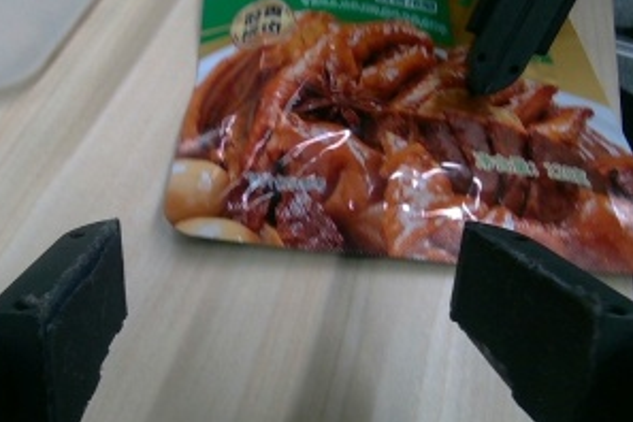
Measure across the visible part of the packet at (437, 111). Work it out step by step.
True size: about 15.8 cm
Opposite edges: (192, 98), (616, 122)
Size in the image = sqrt((616 - 192)^2 + (122 - 98)^2) = 425 px
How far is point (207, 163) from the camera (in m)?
0.15
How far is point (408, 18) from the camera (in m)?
0.18
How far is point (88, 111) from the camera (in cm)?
16.8
